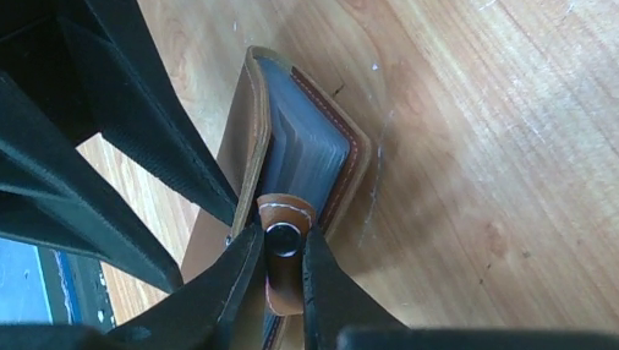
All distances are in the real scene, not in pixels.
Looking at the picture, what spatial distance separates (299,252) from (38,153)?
0.071 m

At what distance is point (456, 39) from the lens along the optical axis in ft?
0.463

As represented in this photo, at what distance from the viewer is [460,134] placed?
0.465ft

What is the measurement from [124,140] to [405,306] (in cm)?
11.1

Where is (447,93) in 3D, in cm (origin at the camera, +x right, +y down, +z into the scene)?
(3.8, -2.2, 14.4)

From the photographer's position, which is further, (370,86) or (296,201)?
(370,86)

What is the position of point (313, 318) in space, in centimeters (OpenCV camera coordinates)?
(0.1, 2.2, 8.2)

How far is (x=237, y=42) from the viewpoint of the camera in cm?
21.9

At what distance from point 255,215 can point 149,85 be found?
50 millimetres

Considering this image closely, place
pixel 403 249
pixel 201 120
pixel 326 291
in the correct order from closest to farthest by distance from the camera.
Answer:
pixel 326 291 → pixel 403 249 → pixel 201 120

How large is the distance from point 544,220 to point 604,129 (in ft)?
0.082

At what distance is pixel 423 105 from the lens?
5.92 inches

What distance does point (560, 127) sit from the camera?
12.2 centimetres

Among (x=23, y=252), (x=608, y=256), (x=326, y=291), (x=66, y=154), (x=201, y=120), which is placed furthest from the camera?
(x=23, y=252)

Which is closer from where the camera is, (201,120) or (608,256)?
(608,256)

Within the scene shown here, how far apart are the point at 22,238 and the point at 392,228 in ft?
0.379

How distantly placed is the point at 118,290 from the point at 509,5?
0.939 feet

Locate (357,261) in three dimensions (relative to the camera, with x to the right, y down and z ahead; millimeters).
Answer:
(16, 28, 173)

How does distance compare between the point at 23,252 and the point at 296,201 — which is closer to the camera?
the point at 296,201

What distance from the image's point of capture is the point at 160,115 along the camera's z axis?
15.7 centimetres

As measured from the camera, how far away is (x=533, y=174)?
12.7cm

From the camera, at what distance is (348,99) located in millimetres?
173

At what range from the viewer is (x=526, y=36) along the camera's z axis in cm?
12.7
